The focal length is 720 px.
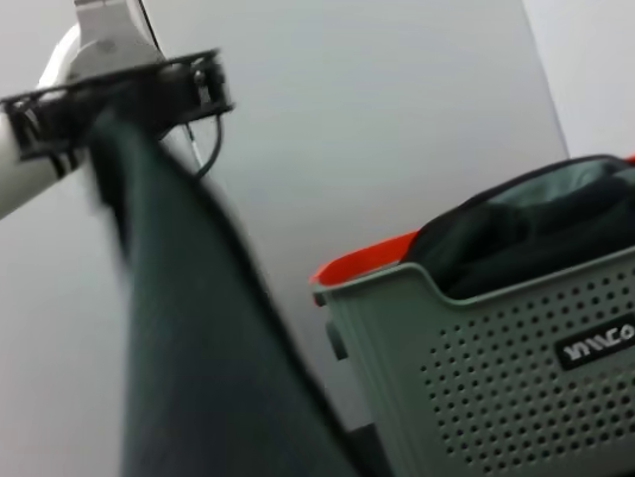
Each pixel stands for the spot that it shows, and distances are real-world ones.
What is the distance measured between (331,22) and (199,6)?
0.467 feet

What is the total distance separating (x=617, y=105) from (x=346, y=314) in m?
0.42

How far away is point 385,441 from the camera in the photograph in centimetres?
52.4

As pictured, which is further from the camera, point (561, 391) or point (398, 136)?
point (398, 136)

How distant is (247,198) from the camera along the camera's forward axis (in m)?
0.79

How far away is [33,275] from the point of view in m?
0.76

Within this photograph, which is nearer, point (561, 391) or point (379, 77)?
point (561, 391)

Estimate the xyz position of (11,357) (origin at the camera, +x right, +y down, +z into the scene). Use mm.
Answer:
(-319, 124, 762)

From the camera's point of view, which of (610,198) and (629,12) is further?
(629,12)

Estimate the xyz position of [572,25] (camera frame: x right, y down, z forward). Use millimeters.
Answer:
(270, -225, 770)

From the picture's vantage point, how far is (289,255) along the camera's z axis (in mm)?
791

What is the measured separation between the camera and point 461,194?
81.0 centimetres

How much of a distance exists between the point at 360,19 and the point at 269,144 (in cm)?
17.1

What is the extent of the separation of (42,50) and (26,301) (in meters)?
0.26

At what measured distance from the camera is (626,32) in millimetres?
712

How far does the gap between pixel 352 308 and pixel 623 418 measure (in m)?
0.20

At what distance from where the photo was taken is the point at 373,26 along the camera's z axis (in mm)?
803

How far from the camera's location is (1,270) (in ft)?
2.50

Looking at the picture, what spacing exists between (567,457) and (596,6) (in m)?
0.47

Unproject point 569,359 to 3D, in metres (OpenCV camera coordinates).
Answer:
(0.169, 0.082, 0.482)

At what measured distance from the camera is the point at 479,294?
480mm
